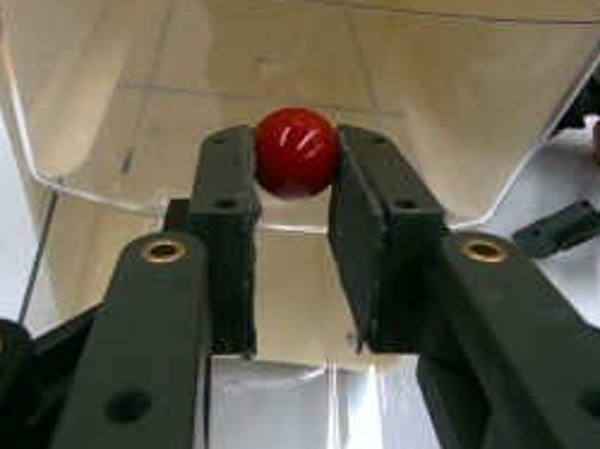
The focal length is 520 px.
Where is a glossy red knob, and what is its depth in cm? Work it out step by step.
Position in the image: (294, 135)
Endpoints: (296, 109), (296, 198)
Apparent span = 198 − 109 = 89 px
True span ≈ 1.8 cm
Depth = focal length × true span / apparent span = 520 × 1.8 / 89 = 10.5 cm
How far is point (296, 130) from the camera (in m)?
0.105
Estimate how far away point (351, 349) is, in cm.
20.8
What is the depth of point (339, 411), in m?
0.204
